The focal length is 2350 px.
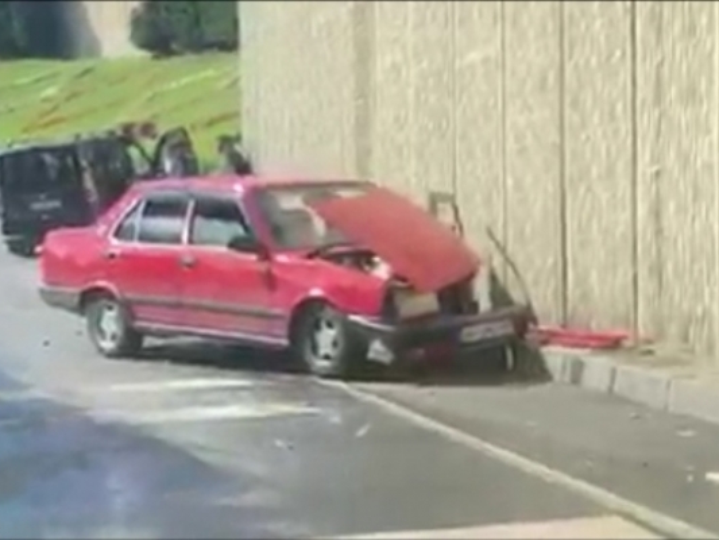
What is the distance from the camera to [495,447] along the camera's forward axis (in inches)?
500

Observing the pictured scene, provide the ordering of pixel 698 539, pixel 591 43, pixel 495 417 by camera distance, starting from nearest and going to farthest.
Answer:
pixel 698 539, pixel 495 417, pixel 591 43

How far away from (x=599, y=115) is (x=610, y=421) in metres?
3.42

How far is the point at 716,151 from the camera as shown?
14922 millimetres

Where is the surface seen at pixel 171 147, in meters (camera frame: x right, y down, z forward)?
(-1.72, -1.12, 21.60)

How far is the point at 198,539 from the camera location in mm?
9961

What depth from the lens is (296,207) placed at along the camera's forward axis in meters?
17.1

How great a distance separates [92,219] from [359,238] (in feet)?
16.4

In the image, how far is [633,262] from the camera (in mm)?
16137

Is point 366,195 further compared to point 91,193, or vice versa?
point 91,193

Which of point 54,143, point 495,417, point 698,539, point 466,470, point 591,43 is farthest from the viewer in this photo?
point 54,143

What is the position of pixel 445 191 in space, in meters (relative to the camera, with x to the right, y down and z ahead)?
(0.72, -0.66, 19.49)

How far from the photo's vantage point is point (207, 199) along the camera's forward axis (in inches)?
680

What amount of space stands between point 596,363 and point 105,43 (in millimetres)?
12121

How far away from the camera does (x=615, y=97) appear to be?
1629cm

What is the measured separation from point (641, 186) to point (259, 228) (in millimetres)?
2768

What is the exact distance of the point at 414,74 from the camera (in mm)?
20293

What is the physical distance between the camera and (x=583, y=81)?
16843 mm

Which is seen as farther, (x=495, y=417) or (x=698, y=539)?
(x=495, y=417)

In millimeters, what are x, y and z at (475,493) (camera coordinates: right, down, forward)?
(547, 1053, 11065)

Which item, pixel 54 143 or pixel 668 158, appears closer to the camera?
pixel 668 158

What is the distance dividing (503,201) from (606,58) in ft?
7.10

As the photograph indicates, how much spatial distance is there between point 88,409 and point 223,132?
9612 millimetres
